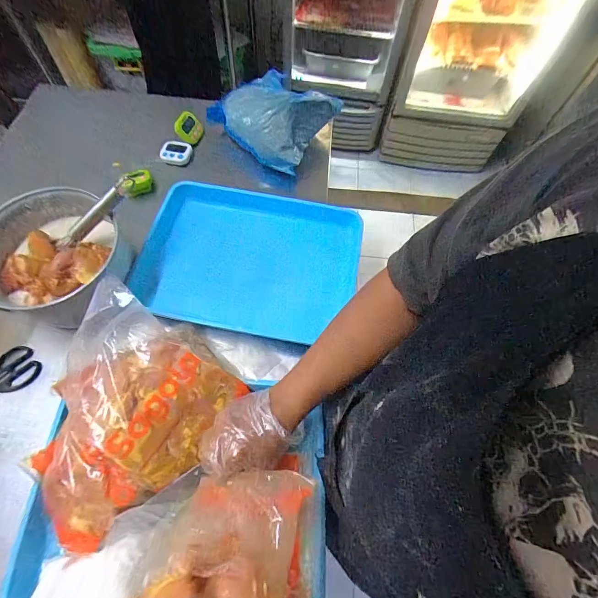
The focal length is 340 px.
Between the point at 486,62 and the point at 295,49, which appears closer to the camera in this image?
the point at 486,62

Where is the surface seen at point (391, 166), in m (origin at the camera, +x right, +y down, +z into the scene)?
(0.510, -0.729, 1.854)

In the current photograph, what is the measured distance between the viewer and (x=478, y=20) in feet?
4.331

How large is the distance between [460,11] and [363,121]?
1.880ft

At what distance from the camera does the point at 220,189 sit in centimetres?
70.2

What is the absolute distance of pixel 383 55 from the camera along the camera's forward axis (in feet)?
5.254

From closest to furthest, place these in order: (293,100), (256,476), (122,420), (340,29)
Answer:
(256,476) → (122,420) → (293,100) → (340,29)

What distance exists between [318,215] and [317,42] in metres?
1.509

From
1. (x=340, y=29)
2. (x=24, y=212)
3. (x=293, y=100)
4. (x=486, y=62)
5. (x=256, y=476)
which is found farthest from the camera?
(x=340, y=29)

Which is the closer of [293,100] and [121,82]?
[293,100]

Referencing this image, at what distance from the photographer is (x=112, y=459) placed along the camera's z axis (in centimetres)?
44.1

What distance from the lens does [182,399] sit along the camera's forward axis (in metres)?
0.485

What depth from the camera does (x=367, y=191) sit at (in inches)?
71.14

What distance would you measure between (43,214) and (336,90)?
1.647 meters

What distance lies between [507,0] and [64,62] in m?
1.964

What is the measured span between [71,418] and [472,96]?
76.92 inches

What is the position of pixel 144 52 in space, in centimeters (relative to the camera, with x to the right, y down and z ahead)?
(-73.5, -117.3, 160.5)

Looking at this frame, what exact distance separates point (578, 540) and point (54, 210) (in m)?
0.778

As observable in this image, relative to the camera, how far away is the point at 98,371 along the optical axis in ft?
1.511

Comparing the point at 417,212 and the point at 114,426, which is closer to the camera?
the point at 114,426

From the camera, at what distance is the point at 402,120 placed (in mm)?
1736

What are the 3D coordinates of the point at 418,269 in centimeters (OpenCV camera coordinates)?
(12.8, -3.2, 36.2)

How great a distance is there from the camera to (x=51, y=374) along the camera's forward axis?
56.5 centimetres
